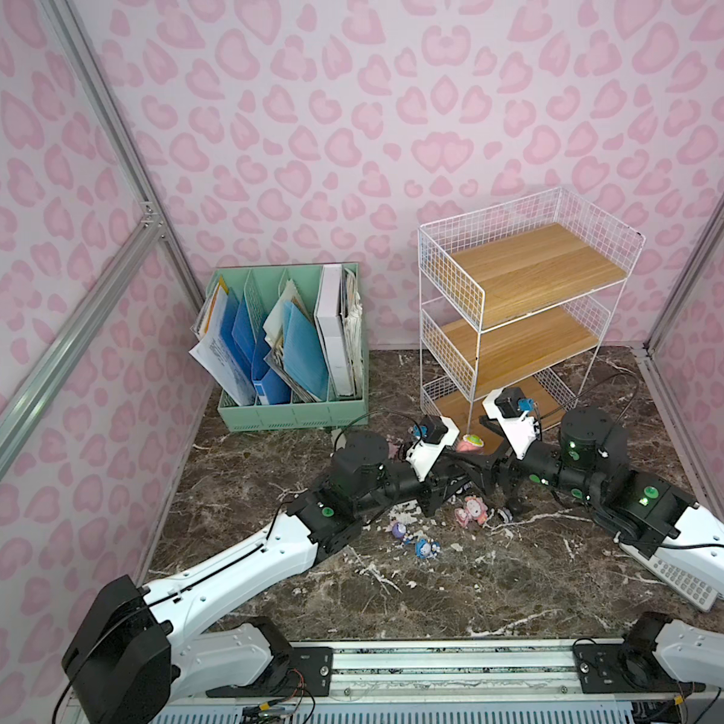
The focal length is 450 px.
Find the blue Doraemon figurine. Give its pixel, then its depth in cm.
(425, 549), 86.0 cm
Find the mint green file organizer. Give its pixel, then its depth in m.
(305, 414), 1.031 m
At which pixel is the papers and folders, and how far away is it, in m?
(298, 355), 0.957 m
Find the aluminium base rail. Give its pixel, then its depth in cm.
(304, 670), 74.9 cm
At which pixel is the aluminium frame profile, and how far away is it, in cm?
(37, 396), 63.1 cm
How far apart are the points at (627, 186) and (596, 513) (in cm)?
73.1
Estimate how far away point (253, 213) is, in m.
0.983
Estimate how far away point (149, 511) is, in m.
0.963
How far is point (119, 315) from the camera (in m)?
0.875
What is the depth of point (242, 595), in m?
0.488
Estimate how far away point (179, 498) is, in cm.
96.2
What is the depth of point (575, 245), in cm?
82.5
